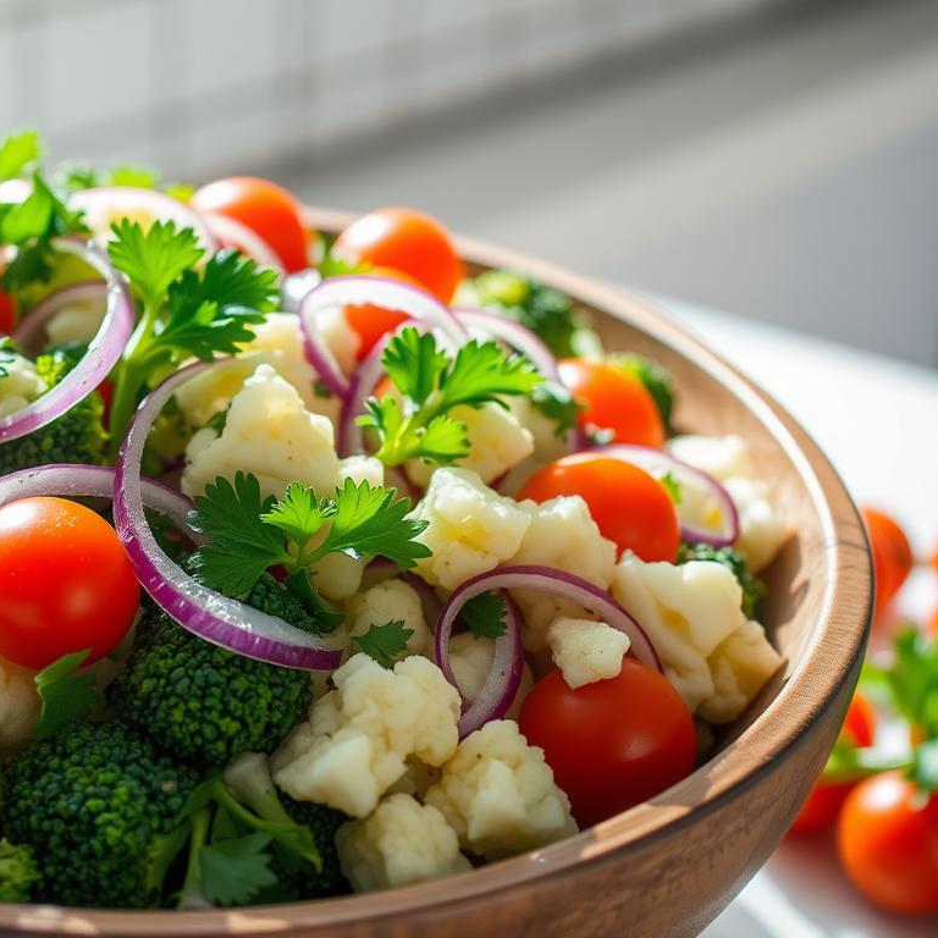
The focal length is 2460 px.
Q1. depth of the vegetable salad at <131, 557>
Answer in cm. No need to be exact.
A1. Depth: 41 cm.

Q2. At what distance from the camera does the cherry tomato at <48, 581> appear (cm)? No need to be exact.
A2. The camera is 39 cm from the cherry tomato at <48, 581>.

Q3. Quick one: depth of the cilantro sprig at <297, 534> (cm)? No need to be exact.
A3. Estimated at 41 cm.

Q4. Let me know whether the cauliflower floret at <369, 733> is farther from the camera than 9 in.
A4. Yes.

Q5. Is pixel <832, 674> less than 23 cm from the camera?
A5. No.

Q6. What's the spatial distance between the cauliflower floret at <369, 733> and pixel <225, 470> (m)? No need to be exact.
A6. About 0.06 m, straight-line.

